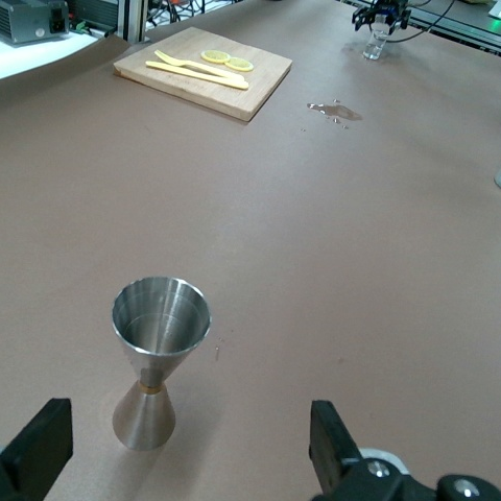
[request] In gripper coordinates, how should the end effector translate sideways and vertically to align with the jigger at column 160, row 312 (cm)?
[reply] It's 2.1 centimetres to the left and 2.6 centimetres up in the gripper's frame.
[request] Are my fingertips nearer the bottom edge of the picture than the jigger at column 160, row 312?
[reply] Yes.
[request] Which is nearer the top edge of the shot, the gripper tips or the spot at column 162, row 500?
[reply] The gripper tips are closer to the top edge than the spot at column 162, row 500.
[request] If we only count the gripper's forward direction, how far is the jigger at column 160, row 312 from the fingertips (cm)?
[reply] It's 5.7 centimetres.
